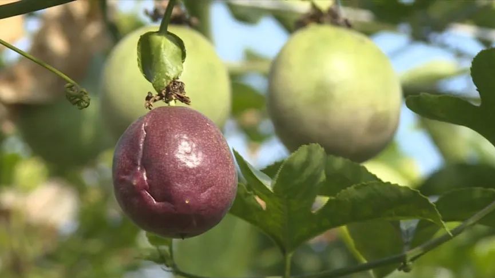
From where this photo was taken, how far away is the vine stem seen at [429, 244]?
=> approximately 21.3 inches
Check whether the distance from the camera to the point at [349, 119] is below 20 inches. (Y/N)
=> N
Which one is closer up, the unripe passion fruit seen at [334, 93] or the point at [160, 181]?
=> the point at [160, 181]
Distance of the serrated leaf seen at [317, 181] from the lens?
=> approximately 20.5 inches
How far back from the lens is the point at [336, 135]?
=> approximately 25.8 inches
